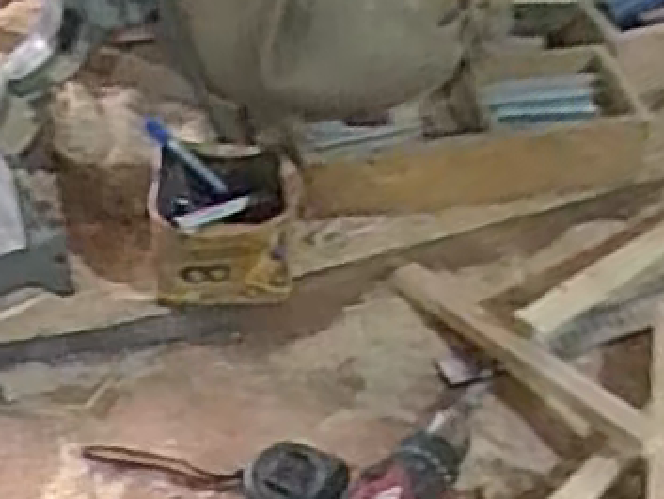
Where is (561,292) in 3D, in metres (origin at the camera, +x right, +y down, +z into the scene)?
(0.162, 0.032, 0.855)

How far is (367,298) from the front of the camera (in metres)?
0.883

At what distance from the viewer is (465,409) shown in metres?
0.796

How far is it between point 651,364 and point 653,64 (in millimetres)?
307

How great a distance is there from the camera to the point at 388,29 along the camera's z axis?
36.22 inches

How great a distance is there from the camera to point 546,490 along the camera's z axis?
0.753 metres

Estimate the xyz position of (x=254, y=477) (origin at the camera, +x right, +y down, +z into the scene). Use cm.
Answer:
(-4.8, 14.4, 73.0)

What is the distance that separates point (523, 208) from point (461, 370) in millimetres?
172

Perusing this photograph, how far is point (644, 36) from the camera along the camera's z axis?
1.018m

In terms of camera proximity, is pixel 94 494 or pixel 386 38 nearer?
pixel 94 494

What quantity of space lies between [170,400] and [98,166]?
263mm

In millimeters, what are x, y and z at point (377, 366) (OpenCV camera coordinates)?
(32, 83, 837)

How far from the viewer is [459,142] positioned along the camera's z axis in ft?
3.030

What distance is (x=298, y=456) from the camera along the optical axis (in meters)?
0.736

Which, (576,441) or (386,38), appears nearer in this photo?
(576,441)

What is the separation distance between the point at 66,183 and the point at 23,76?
0.112 m

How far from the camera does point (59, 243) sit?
2.952 feet

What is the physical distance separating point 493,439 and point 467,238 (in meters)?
0.196

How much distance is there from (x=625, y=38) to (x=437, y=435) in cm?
42.5

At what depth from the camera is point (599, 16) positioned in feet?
3.288

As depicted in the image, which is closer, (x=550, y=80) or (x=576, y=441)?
(x=576, y=441)
